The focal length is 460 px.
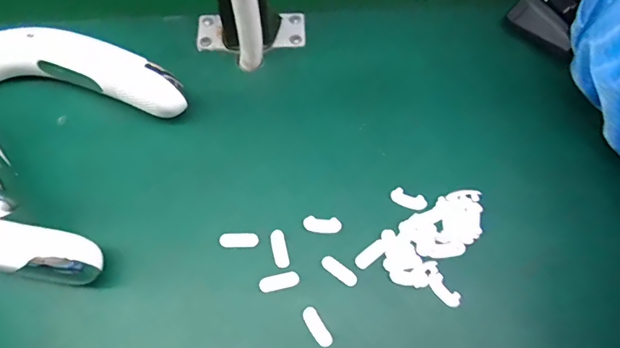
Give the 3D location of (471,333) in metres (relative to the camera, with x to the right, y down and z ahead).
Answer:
(0.114, 0.113, 0.325)

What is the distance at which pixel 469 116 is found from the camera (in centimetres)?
39.9

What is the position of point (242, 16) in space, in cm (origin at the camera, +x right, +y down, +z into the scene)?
(-5.4, -12.6, 36.6)

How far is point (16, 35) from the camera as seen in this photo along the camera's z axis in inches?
14.71

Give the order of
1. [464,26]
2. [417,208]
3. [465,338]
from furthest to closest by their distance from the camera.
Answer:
[464,26] > [417,208] > [465,338]

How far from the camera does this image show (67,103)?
39.4 centimetres

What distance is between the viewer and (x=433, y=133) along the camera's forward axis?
1.292ft

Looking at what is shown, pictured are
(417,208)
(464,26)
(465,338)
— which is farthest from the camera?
(464,26)

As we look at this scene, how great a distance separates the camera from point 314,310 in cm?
32.6

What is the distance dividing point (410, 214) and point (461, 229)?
39mm

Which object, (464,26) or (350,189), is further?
(464,26)

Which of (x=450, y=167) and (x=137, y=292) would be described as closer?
(x=137, y=292)

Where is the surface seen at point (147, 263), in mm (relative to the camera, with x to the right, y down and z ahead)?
(-121, 67, 343)

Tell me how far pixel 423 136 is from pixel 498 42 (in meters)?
0.131

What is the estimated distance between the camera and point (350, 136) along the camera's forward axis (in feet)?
1.284

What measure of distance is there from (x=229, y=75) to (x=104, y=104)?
0.109 m

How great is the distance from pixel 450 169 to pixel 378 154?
6.0cm

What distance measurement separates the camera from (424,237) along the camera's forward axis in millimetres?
348

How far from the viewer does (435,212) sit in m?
0.358

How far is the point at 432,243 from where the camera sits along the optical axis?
0.346m

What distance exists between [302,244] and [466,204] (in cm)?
13.1

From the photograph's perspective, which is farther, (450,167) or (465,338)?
(450,167)

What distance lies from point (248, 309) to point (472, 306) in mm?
162
